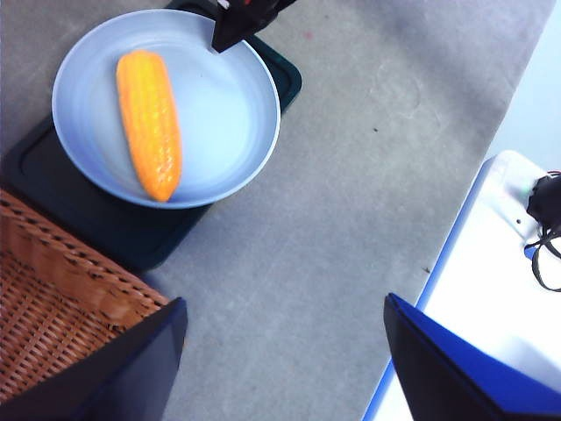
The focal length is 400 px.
<question>How wide must the gripper open to fit around the corn in millimetres?</question>
<answer>roughly 47 mm</answer>
<question>So how long's the corn in millimetres?</question>
<answer>roughly 147 mm</answer>
<question>Is the corn or is the plate the farther one from the camera?</question>
<answer>the plate</answer>
<question>From the camera, how far is the wicker basket in millimetres?</question>
<answer>roughly 321 mm</answer>
